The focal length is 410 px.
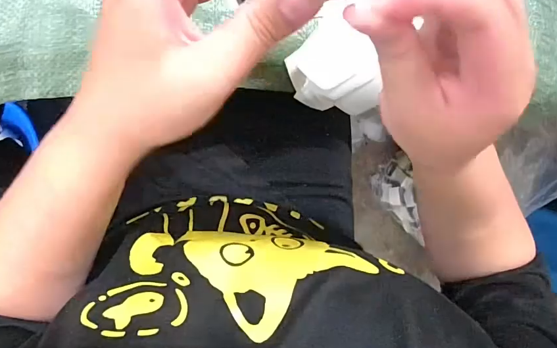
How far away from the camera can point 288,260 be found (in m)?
0.249

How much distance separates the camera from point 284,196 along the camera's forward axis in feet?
1.431

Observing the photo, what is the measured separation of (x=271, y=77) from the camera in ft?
1.035

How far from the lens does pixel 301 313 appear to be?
0.704 ft

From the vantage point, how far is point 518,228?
292 millimetres

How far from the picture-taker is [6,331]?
7.58 inches

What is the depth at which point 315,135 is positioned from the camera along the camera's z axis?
46.1cm

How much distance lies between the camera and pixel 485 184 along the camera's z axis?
0.244 meters

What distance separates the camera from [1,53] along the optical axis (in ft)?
0.767
